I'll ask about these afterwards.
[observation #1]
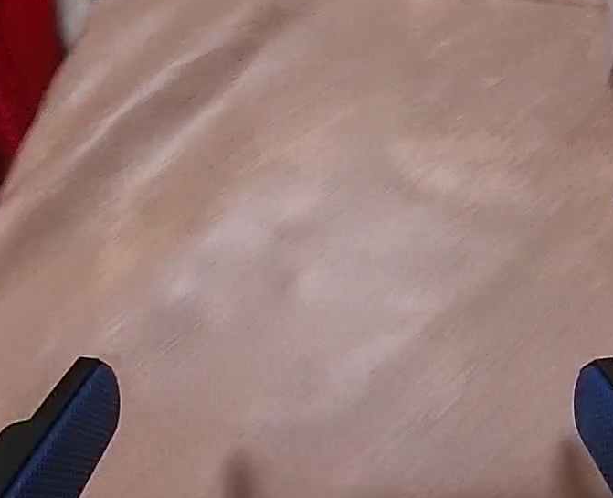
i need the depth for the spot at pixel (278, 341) 185 millimeters
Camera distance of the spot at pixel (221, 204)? 206 millimeters
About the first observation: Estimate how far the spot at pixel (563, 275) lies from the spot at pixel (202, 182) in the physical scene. 135 millimeters
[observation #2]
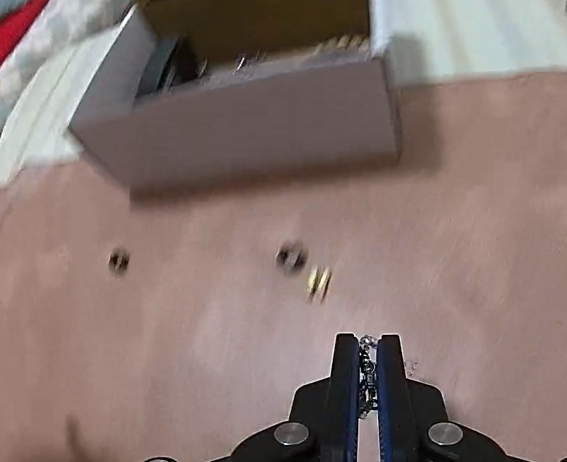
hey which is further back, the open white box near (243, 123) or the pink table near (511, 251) the open white box
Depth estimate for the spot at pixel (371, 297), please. 189 millimeters
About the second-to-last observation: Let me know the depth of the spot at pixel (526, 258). 176 millimeters
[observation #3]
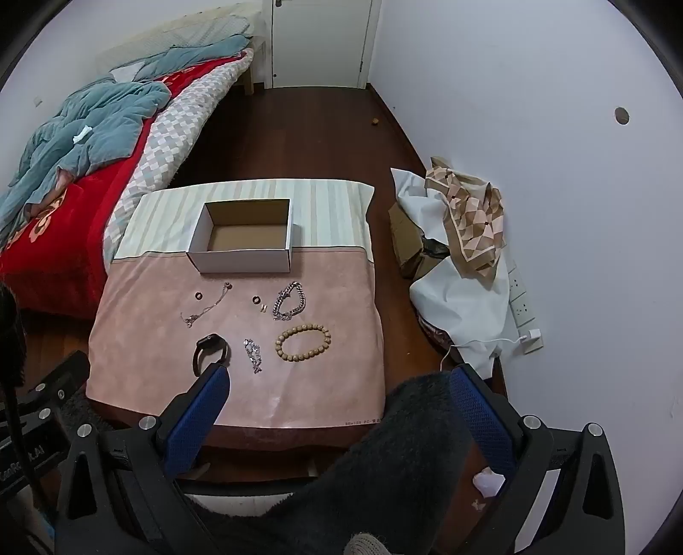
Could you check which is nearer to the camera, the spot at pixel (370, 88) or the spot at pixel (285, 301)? the spot at pixel (285, 301)
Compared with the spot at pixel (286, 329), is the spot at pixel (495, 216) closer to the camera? no
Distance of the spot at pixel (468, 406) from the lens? 87 millimeters
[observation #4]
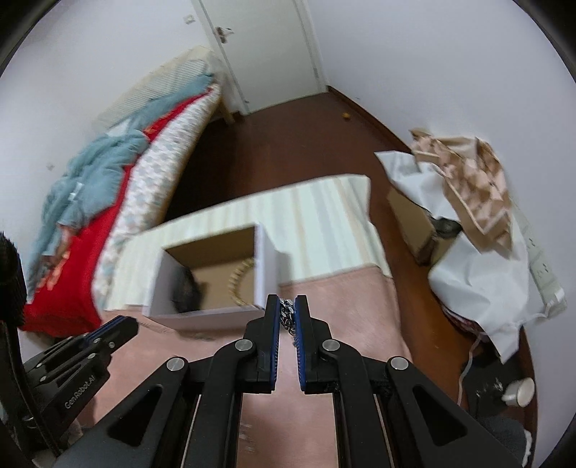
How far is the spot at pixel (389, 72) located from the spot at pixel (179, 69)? 1765 millimeters
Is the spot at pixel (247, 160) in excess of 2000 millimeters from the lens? no
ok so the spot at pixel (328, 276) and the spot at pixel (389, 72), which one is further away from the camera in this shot the spot at pixel (389, 72)
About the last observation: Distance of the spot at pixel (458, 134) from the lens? 531 millimeters
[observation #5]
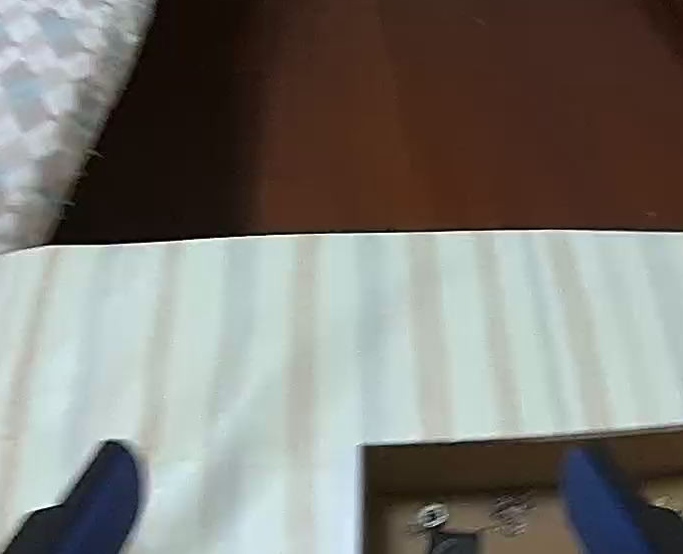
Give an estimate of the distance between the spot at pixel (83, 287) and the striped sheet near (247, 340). 110 millimeters
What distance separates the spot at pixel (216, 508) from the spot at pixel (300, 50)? 1077 millimeters
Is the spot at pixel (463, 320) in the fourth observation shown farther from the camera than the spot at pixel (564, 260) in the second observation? yes
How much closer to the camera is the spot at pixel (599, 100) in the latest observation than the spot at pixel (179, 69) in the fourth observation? 289 millimeters
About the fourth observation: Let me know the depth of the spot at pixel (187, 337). 295 millimeters
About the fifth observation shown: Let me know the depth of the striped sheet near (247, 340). 313 millimeters
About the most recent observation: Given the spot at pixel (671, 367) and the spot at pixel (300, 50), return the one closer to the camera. the spot at pixel (671, 367)
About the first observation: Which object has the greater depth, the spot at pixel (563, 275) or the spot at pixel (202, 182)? the spot at pixel (202, 182)
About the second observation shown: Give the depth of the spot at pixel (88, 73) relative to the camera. 401 millimeters
